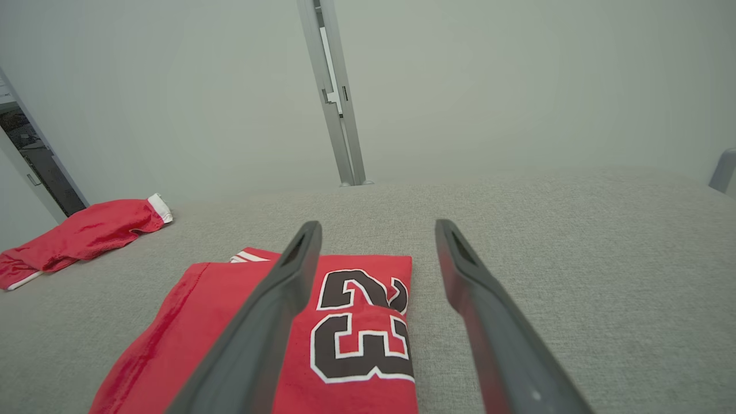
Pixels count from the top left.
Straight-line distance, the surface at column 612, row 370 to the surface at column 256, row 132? ~85.1 cm
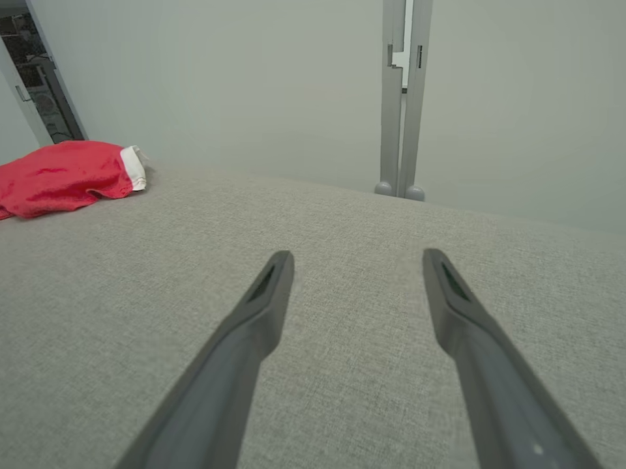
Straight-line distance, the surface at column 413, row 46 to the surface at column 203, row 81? ~49.4 cm
